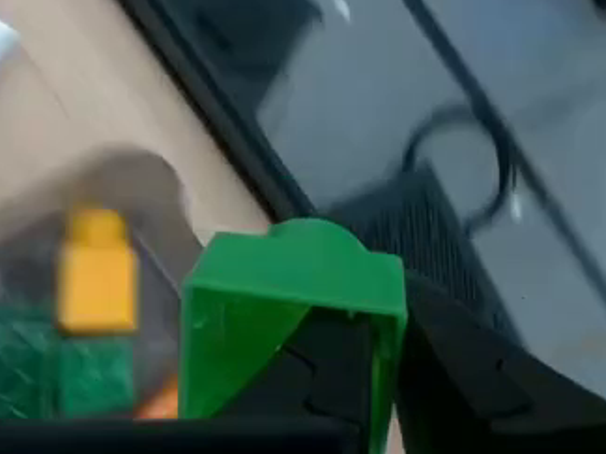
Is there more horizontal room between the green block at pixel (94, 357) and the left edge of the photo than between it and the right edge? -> no
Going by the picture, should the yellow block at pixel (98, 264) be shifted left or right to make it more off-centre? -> left
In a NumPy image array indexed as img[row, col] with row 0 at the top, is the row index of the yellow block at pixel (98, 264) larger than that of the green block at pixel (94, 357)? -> no
